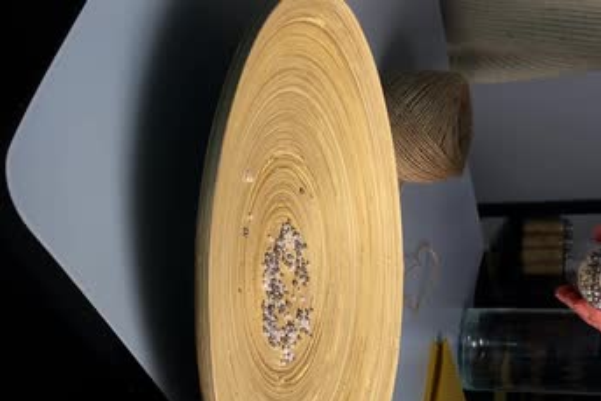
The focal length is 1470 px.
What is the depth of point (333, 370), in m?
0.940
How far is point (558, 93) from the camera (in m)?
1.965
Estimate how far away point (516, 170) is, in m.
2.106
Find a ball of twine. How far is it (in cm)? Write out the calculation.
Location: (430, 123)
Edge pixels: (424, 70), (435, 181)
Apparent size = sqrt((435 - 424)^2 + (181 - 70)^2) = 112 px
Real size ≈ 8.5 cm
Distance from the camera = focal length * real size / apparent size = 1470 * 8.5 / 112 = 111.6 cm
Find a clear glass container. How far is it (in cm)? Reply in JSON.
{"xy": [551, 356], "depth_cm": 173.6}
